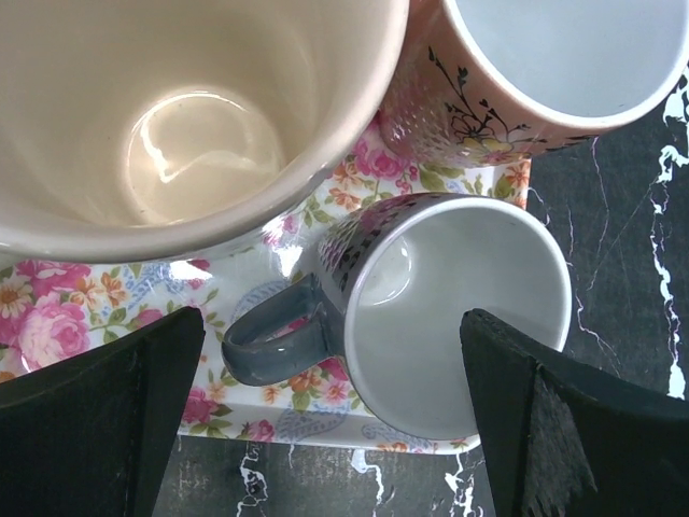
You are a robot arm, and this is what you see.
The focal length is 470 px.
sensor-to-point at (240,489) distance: 8 inches
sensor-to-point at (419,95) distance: 6 inches
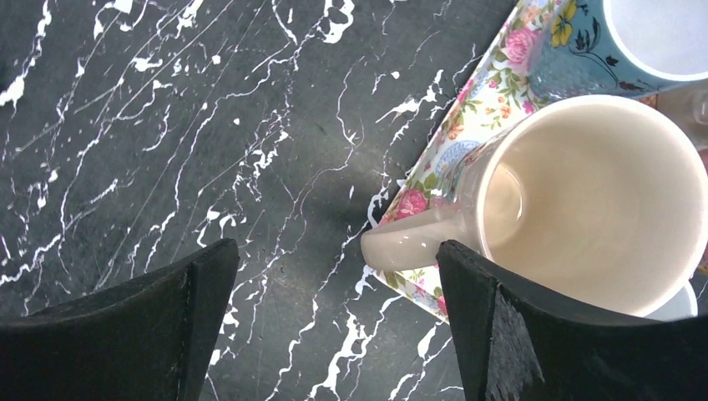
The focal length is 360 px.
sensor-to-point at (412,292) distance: 11 inches
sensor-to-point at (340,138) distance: 11 inches
